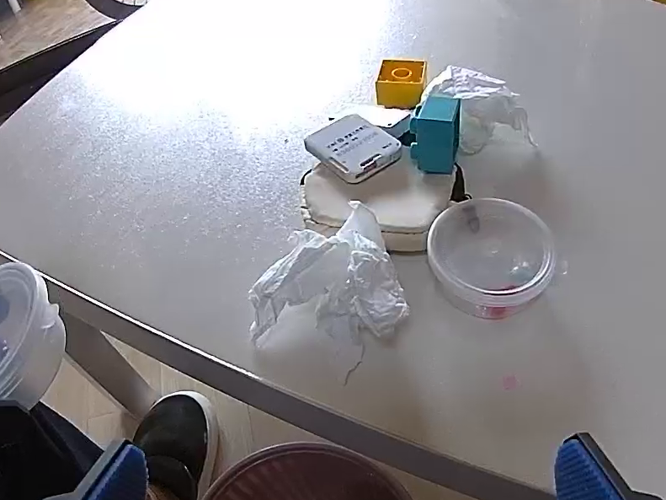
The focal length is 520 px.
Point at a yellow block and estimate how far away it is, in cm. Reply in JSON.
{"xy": [400, 83], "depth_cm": 31.3}
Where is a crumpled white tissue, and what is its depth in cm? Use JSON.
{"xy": [331, 282], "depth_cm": 22.8}
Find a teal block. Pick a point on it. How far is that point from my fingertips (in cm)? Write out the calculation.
Where the fingertips would meet: pixel (352, 444), depth: about 12.9 cm
Teal block: pixel (436, 136), depth: about 25.5 cm
Ahead = object depth - fingertip depth = 25.5 - 12.9 = 12.6 cm
Right of the fingertips: about 4.4 cm
Down from the fingertips: about -12.2 cm
Total distance = sqrt(ahead^2 + right^2 + down^2) = sqrt(12.6^2 + 4.4^2 + (-12.2)^2) = 18.1 cm
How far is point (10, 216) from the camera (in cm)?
32.3
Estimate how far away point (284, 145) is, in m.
0.322
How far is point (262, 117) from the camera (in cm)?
34.3
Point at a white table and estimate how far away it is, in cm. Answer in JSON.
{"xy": [642, 277], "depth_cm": 23.9}
